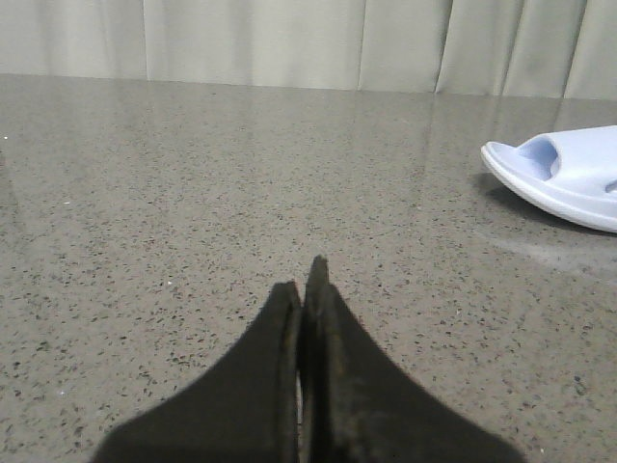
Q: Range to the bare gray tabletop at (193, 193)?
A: The depth is 36.3 centimeters.
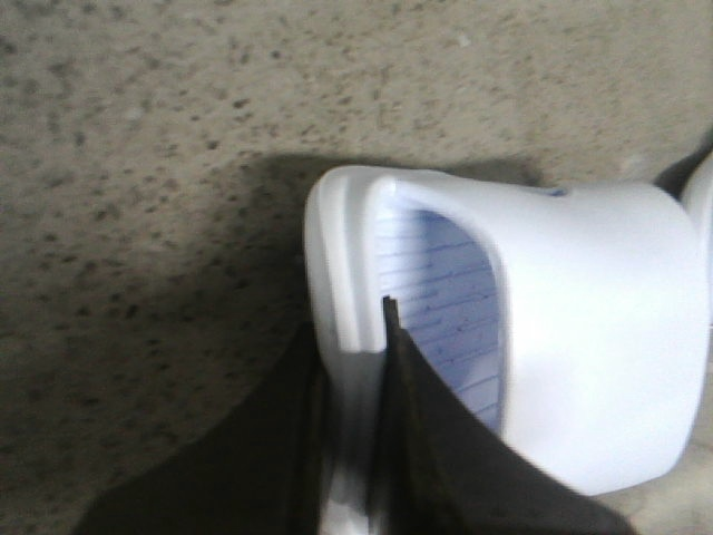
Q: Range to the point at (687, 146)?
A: The depth is 31.6 centimeters.
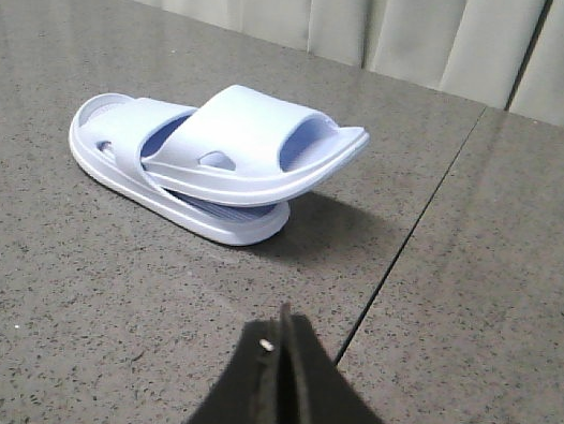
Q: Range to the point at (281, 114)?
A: The depth is 38.5 centimeters.
